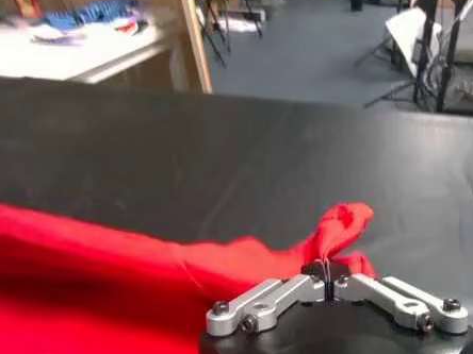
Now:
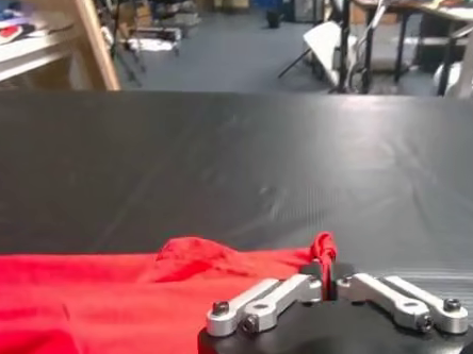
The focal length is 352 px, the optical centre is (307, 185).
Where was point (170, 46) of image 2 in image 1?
[255, 27]
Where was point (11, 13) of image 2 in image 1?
[131, 11]
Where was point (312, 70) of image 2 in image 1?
[391, 60]
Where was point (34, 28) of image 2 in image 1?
[147, 24]
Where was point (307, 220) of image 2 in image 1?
[359, 240]
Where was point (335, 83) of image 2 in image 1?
[413, 75]
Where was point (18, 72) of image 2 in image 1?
[131, 64]
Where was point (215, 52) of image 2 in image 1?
[297, 35]
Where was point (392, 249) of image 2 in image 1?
[429, 277]
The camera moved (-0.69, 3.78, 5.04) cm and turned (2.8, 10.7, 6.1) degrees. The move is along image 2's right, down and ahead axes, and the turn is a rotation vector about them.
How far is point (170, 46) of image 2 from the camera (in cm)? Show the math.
Match in image 1: (255, 27)
Lens distortion: small
Without the rotation = (255, 27) rotated by (-2.8, -10.7, -6.1) degrees = (171, 50)
Parallax in y = 50 - 46 = 4 px, too small to triangulate
Depth: about 421.8 cm
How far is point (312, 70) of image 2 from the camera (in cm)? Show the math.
Match in image 1: (391, 60)
Lens distortion: small
Without the rotation = (391, 60) rotated by (-2.8, -10.7, -6.1) degrees = (311, 77)
Parallax in y = 77 - 70 = 7 px, too small to triangulate
Depth: about 348.2 cm
